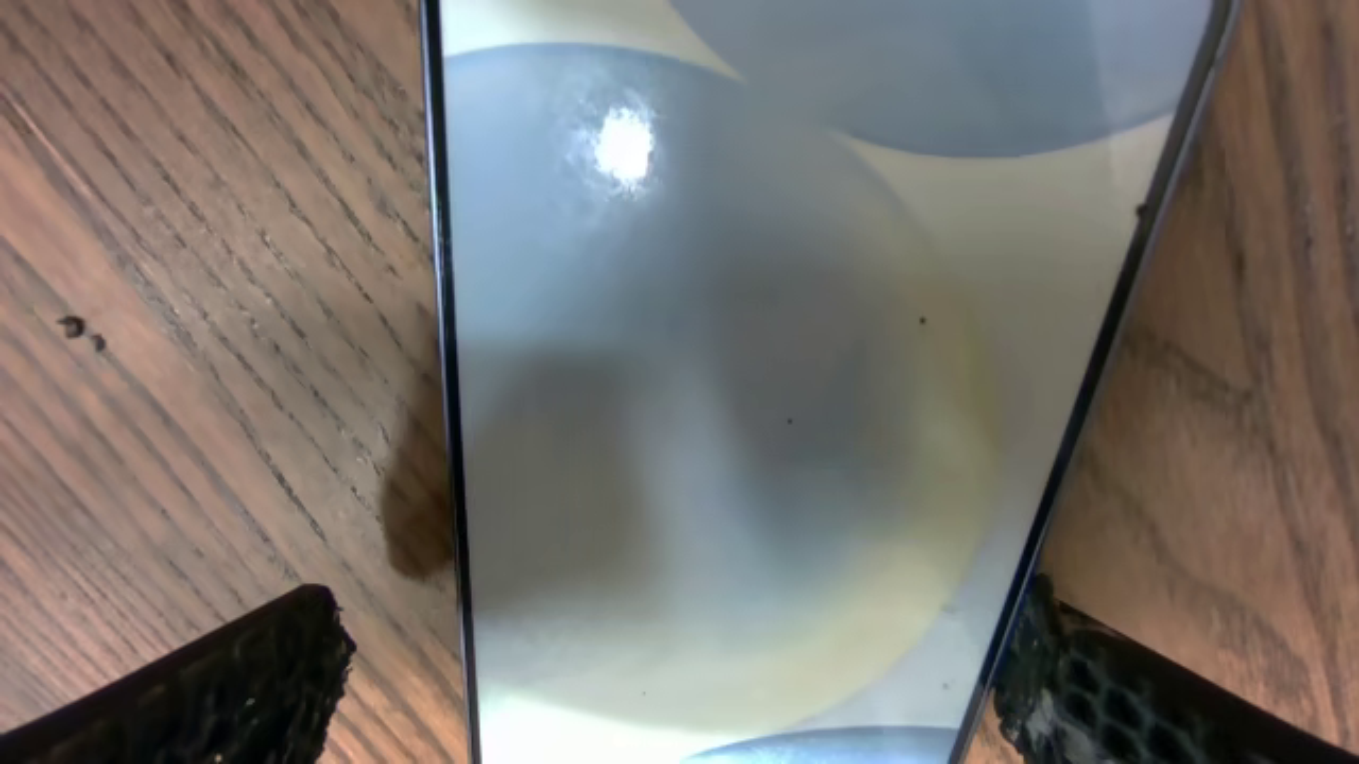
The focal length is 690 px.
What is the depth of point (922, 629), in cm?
10.3
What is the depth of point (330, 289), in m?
0.090
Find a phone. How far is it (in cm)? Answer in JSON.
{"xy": [799, 204], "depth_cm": 8.1}
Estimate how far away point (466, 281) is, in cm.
8.7
